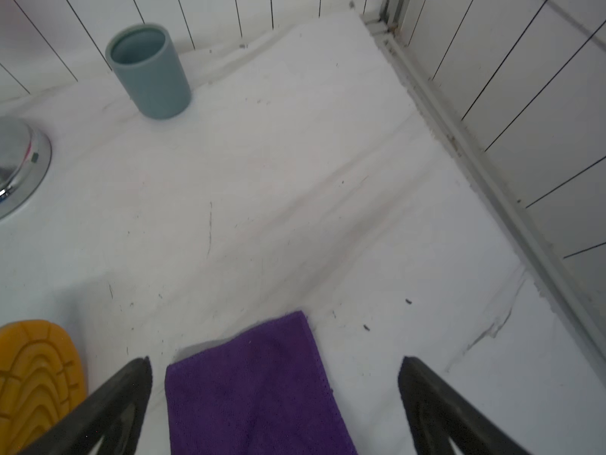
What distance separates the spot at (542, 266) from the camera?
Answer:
10.4 inches
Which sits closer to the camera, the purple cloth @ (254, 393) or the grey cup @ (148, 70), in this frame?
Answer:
the purple cloth
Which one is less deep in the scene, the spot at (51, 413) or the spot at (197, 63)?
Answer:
the spot at (51, 413)
